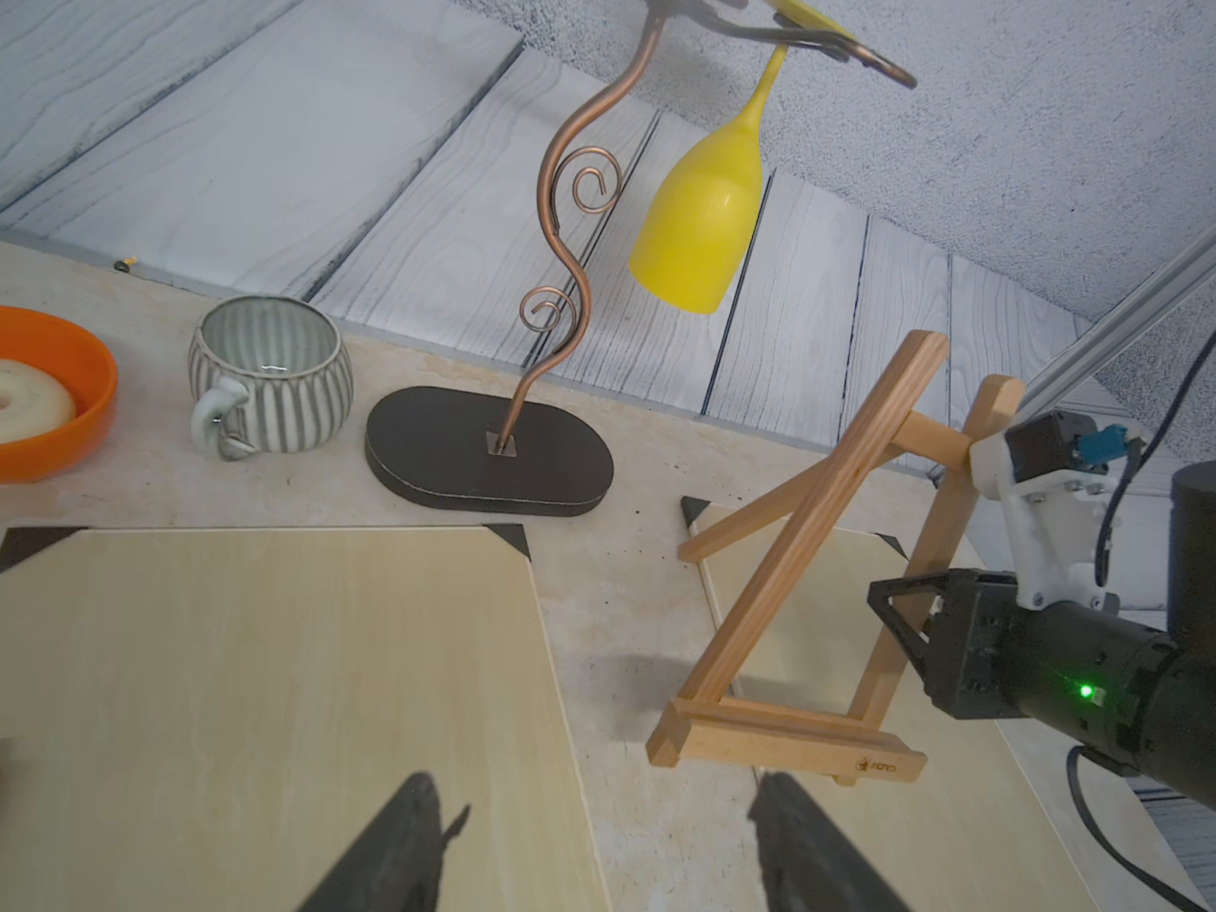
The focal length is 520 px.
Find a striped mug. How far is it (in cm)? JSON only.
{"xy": [296, 393], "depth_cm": 34.2}
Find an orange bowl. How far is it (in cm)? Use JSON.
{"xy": [26, 457], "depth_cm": 27.7}
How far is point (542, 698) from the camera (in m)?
0.34
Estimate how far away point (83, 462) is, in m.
0.32
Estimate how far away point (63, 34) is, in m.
0.34
